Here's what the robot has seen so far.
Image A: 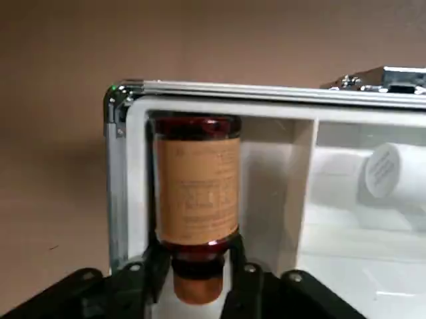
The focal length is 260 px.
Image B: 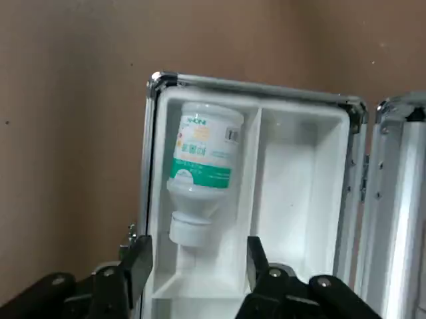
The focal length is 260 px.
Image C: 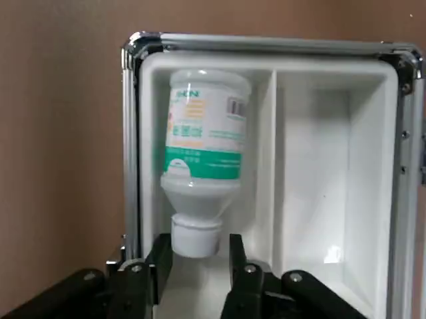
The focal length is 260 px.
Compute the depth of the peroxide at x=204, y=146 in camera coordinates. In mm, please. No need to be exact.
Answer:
It's 127 mm away.
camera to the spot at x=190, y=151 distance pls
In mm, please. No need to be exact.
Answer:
The spot at x=190, y=151 sits about 128 mm away.
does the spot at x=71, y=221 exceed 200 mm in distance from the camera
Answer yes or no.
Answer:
yes
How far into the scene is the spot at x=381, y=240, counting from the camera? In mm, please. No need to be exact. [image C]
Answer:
Somewhere near 147 mm.
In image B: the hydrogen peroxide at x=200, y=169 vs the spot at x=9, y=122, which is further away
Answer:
That would be the spot at x=9, y=122.
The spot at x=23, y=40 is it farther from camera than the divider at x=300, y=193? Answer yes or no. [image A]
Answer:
yes
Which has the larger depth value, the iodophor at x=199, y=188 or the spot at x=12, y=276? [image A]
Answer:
That's the spot at x=12, y=276.
